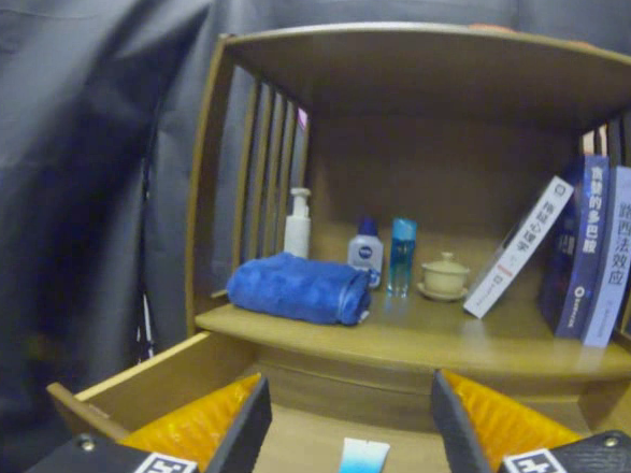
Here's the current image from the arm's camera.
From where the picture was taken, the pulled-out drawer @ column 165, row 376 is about 0.317 metres away.
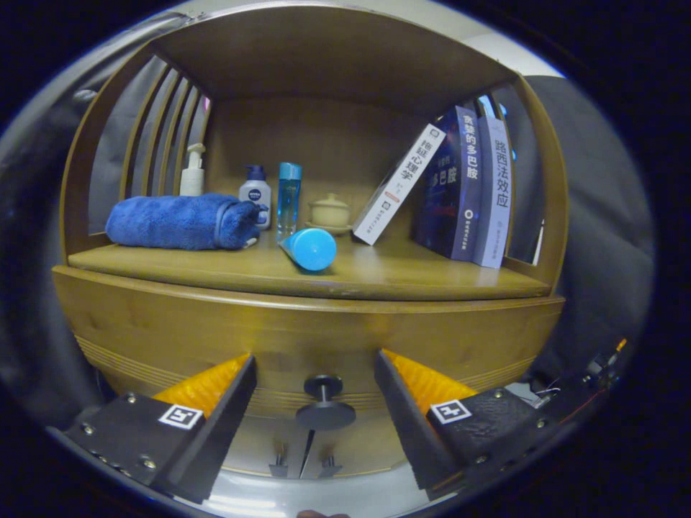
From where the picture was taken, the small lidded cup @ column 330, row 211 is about 0.391 metres away.
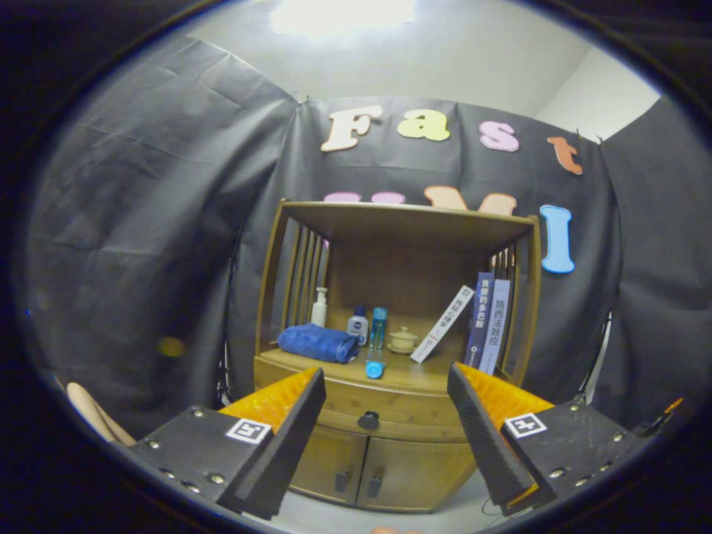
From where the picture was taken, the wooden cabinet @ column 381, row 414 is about 0.370 metres away.
